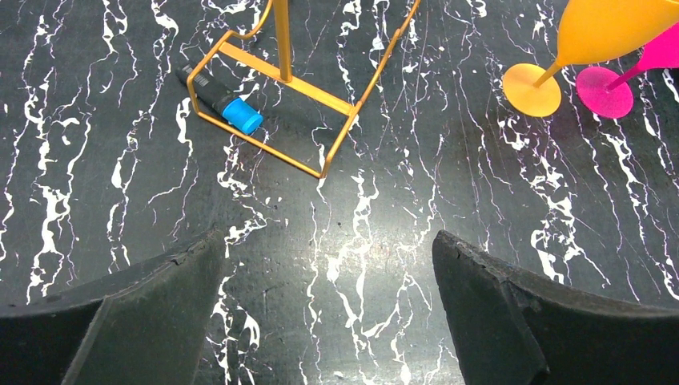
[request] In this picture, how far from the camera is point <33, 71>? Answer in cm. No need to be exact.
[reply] 35cm.
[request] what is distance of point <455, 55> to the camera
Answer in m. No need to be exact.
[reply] 0.42m.
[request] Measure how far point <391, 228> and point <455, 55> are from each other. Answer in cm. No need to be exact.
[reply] 24cm.
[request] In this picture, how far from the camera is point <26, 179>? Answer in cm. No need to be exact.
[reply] 32cm.
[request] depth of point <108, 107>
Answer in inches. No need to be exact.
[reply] 14in.
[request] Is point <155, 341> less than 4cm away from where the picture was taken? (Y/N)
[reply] N.
